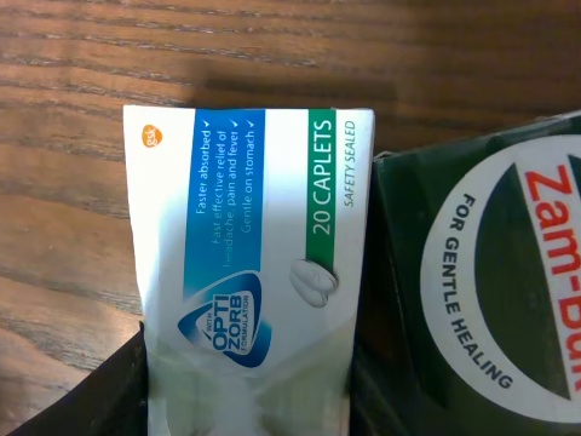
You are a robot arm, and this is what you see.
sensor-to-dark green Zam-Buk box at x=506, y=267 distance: 7.9 cm
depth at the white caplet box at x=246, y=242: 7.4 cm
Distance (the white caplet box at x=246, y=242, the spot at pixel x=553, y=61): 9.1 cm
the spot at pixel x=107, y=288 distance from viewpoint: 10.6 cm
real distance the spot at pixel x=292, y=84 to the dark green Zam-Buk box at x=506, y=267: 6.6 cm
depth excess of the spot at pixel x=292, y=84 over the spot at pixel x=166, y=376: 3.1 cm
